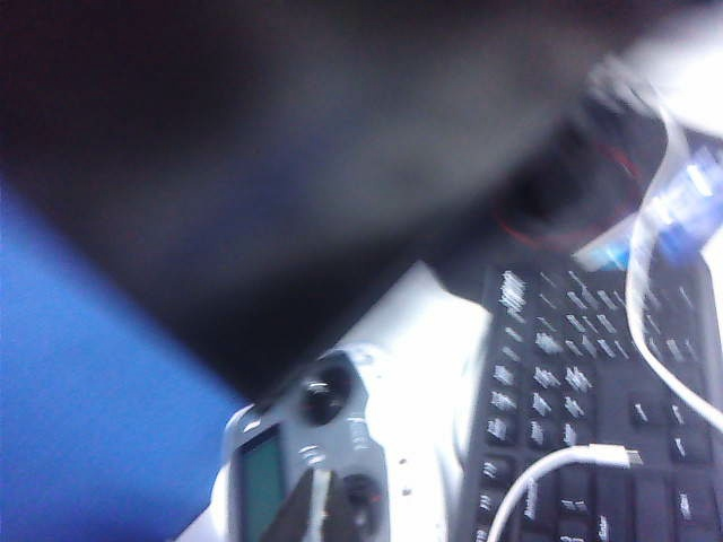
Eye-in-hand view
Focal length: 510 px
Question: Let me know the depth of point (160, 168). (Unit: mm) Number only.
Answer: 196

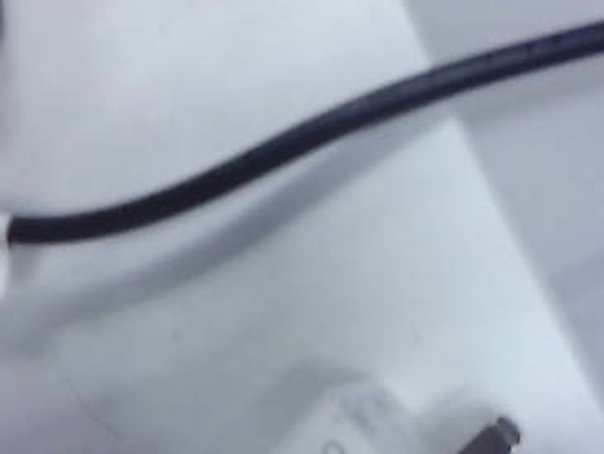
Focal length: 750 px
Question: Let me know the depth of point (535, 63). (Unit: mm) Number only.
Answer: 146

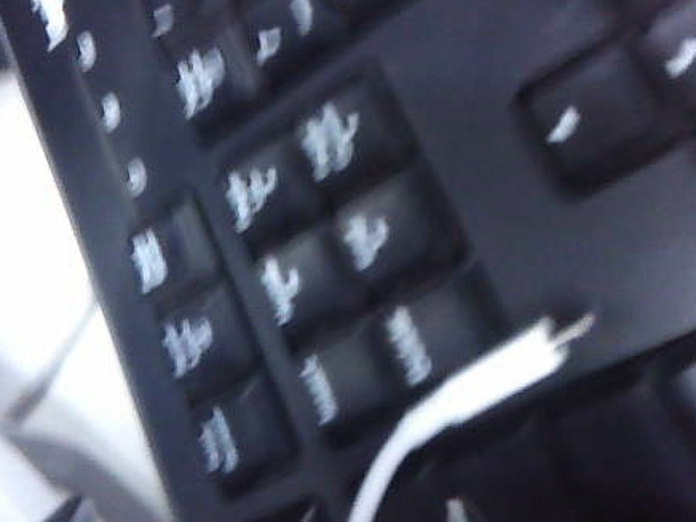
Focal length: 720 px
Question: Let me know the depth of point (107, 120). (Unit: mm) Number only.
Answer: 157

